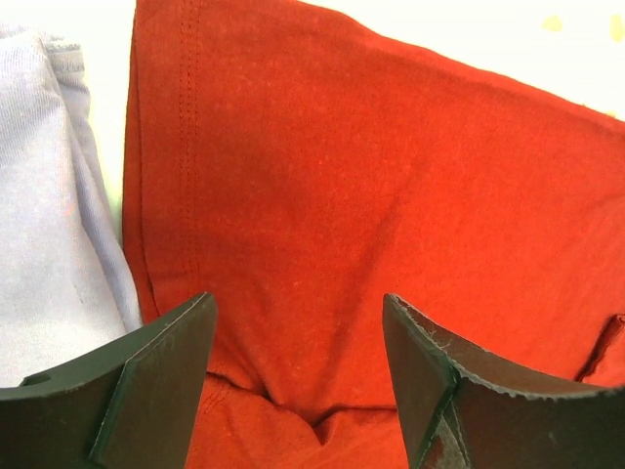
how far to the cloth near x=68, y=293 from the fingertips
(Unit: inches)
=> 3.6 inches.
